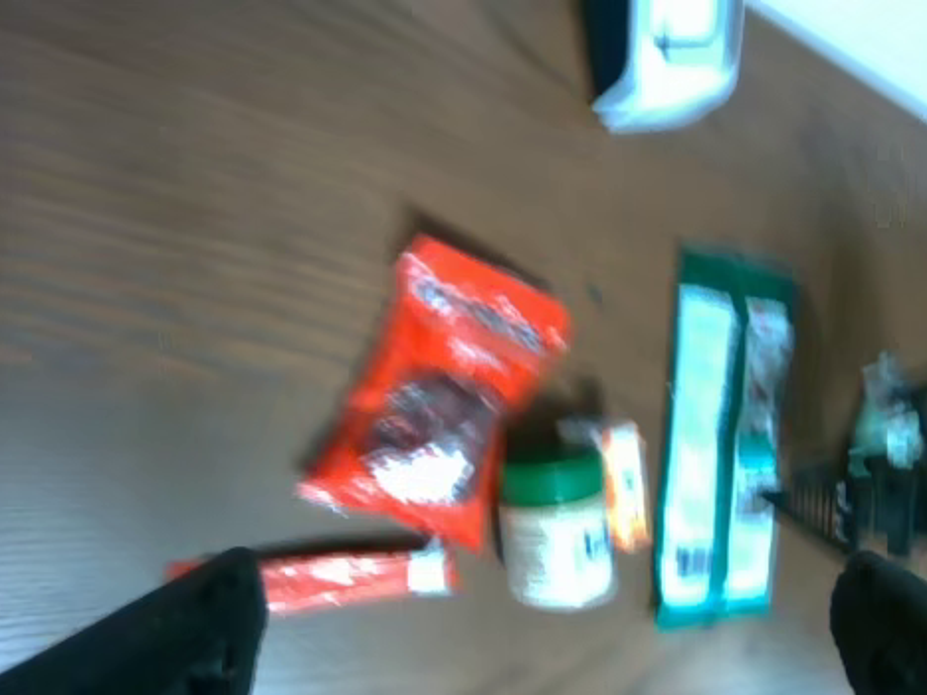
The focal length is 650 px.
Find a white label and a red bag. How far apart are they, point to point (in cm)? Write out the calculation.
White label: at (559, 553), depth ≈ 37.1 cm
Red bag: at (470, 345), depth ≈ 36.9 cm
Gap in the image plane ≈ 13.0 cm
Depth gap = 37.1 − 36.9 = 0.2 cm
Distance = √(gap in the image plane² + depth gap²) = √(13.0² + 0.2²) = 13.0 cm
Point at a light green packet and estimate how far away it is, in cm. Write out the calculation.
Pixel: (733, 294)
Edges: (707, 622), (740, 255)
Apparent span = √((740 − 707)² + (622 − 255)²) = 368 px
Real span ≈ 30.6 cm
Distance from the camera = focal length × real span ÷ apparent span = 650 × 30.6 ÷ 368 = 54.0 cm
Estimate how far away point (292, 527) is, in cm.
34.5
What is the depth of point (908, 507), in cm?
42.8
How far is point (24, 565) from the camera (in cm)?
28.1
